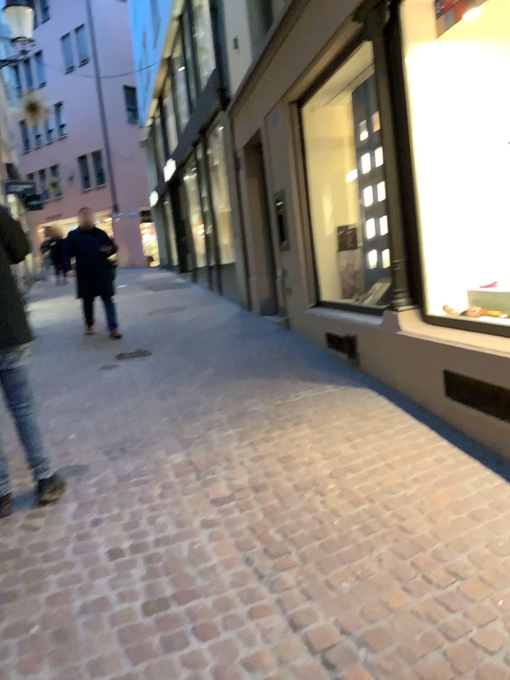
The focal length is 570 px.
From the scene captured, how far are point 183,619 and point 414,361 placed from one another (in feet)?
7.31

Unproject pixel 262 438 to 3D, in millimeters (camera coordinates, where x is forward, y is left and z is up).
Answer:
(3463, -56, -647)

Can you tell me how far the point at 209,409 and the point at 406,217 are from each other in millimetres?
1896

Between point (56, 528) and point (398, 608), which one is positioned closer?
point (398, 608)

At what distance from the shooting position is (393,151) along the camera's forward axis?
3.70m

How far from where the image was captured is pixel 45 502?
285 cm

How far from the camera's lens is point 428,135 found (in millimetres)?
3662

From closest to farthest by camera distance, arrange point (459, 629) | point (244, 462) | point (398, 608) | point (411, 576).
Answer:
point (459, 629)
point (398, 608)
point (411, 576)
point (244, 462)

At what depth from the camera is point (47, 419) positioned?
13.7 ft

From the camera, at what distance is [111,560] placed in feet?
7.50

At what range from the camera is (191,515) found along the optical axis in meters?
2.63

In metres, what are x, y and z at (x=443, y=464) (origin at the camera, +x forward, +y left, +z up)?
(2.84, -0.95, -0.66)

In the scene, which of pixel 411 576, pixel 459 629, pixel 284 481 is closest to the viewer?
pixel 459 629

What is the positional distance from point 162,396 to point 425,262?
2243 millimetres

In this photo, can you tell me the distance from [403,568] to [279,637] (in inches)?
21.9

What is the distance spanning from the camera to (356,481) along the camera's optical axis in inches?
110

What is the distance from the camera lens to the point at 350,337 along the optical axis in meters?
4.77

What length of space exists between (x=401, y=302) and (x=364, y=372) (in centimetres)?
79

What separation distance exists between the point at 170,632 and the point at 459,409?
1.98m

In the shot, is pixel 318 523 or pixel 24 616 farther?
pixel 318 523

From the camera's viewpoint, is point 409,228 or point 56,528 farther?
point 409,228

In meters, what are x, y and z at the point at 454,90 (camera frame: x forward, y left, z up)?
(3.63, -1.28, 1.55)

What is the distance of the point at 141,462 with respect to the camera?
3285mm
